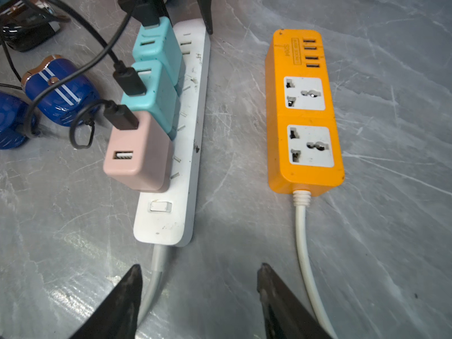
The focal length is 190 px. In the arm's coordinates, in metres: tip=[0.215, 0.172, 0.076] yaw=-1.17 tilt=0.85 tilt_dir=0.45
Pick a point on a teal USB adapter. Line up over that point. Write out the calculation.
Teal USB adapter: pixel (159, 44)
Going straight down, the gripper lands at: (205, 264)
Gap right in the picture ≈ -0.032 m
Gap up in the picture ≈ 0.145 m
Picture right, in the arm's axes = (cos(yaw), sin(yaw)) = (cos(-1.17), sin(-1.17)) = (0.390, -0.921)
Picture up, in the arm's axes = (-sin(yaw), cos(yaw)) = (0.921, 0.390)
Move = gap right * picture right + gap up * picture up = -0.032 * (0.390, -0.921) + 0.145 * (0.921, 0.390) = (0.121, 0.086) m
New position = tip + move = (0.215, 0.172) + (0.121, 0.086) = (0.336, 0.258) m
Distance to move = sqrt(0.121^2 + 0.086^2) = 0.148 m
Already lined up (within 0.02 m)? 0.148 >= 0.02, so no
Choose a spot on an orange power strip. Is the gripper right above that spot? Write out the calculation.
Orange power strip: pixel (304, 117)
Going straight down, the gripper lands at: (205, 264)
Gap right in the picture ≈ 0.086 m
Gap up in the picture ≈ 0.109 m
Picture right, in the arm's axes = (cos(yaw), sin(yaw)) = (cos(-1.17), sin(-1.17)) = (0.390, -0.921)
Picture up, in the arm's axes = (-sin(yaw), cos(yaw)) = (0.921, 0.390)
Move = gap right * picture right + gap up * picture up = 0.086 * (0.390, -0.921) + 0.109 * (0.921, 0.390) = (0.134, -0.037) m
New position = tip + move = (0.215, 0.172) + (0.134, -0.037) = (0.349, 0.135) m
Distance to move = sqrt(0.134^2 + (-0.037)^2) = 0.139 m
Lined up (within 0.02 m)? 0.139 >= 0.02, so no
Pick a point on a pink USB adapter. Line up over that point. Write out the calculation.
Pink USB adapter: pixel (138, 153)
Going straight down, the gripper lands at: (205, 264)
Gap right in the picture ≈ -0.037 m
Gap up in the picture ≈ 0.059 m
Picture right, in the arm's axes = (cos(yaw), sin(yaw)) = (cos(-1.17), sin(-1.17)) = (0.390, -0.921)
Picture up, in the arm's axes = (-sin(yaw), cos(yaw)) = (0.921, 0.390)
Move = gap right * picture right + gap up * picture up = -0.037 * (0.390, -0.921) + 0.059 * (0.921, 0.390) = (0.040, 0.057) m
New position = tip + move = (0.215, 0.172) + (0.040, 0.057) = (0.255, 0.229) m
Distance to move = sqrt(0.040^2 + 0.057^2) = 0.070 m
Already lined up (within 0.02 m)? 0.070 >= 0.02, so no
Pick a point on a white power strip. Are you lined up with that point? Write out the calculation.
White power strip: pixel (193, 96)
Going straight down, the gripper lands at: (205, 264)
Gap right in the picture ≈ -0.011 m
Gap up in the picture ≈ 0.135 m
Picture right, in the arm's axes = (cos(yaw), sin(yaw)) = (cos(-1.17), sin(-1.17)) = (0.390, -0.921)
Picture up, in the arm's axes = (-sin(yaw), cos(yaw)) = (0.921, 0.390)
Move = gap right * picture right + gap up * picture up = -0.011 * (0.390, -0.921) + 0.135 * (0.921, 0.390) = (0.120, 0.063) m
New position = tip + move = (0.215, 0.172) + (0.120, 0.063) = (0.335, 0.235) m
Distance to move = sqrt(0.120^2 + 0.063^2) = 0.136 m
Lined up (within 0.02 m)? 0.136 >= 0.02, so no
